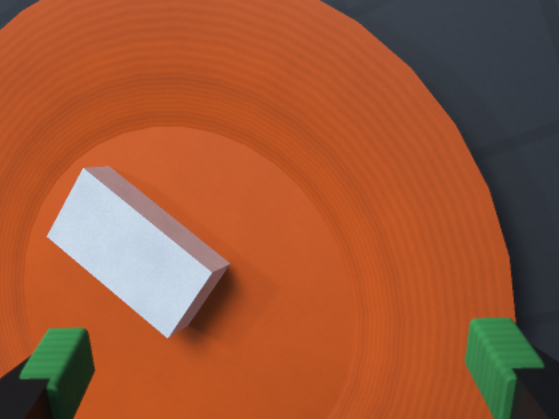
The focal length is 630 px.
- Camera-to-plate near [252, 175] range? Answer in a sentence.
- I'd say 23.1 centimetres.
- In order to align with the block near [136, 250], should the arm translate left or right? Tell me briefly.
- Looks like left.
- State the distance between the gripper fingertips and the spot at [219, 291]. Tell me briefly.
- Estimated at 12.1 centimetres.
